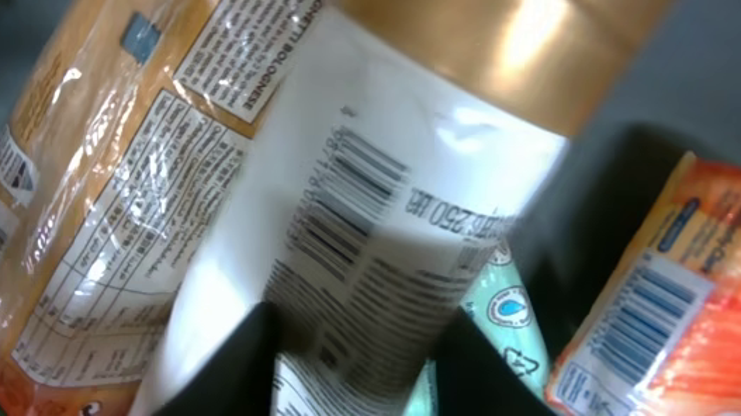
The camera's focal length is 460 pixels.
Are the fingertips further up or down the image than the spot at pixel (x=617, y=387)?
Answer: up
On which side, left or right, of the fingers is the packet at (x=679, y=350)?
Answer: right
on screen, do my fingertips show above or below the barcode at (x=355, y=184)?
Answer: below
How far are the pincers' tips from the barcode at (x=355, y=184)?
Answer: approx. 3.7 centimeters
